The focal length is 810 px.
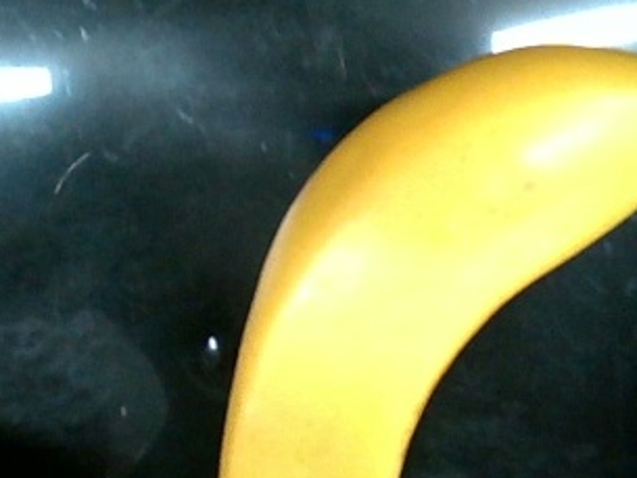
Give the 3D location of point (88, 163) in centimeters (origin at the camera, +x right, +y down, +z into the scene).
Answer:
(-5.5, -1.8, 19.9)

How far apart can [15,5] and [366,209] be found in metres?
0.12

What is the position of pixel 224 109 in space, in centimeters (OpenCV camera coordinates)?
(-2.2, -3.1, 19.6)

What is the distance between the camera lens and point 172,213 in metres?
0.20

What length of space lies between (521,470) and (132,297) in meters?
0.11

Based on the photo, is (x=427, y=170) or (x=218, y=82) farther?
(x=218, y=82)

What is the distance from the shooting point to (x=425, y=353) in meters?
0.13

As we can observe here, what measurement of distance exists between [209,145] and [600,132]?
10.1cm

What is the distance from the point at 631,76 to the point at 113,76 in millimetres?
120

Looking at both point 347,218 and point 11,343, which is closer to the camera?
point 347,218

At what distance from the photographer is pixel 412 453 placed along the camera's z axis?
210 mm

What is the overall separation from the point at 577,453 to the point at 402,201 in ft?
0.39

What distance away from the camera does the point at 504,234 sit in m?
0.13

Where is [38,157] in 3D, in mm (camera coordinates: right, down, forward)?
(-68, -20, 199)

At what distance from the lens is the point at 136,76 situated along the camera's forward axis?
7.69 inches

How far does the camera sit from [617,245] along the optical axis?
0.20m

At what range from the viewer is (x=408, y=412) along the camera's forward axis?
135mm

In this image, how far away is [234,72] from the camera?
194mm

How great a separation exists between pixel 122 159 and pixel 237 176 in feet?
0.09

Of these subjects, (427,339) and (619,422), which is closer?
(427,339)

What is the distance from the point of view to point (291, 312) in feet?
0.41
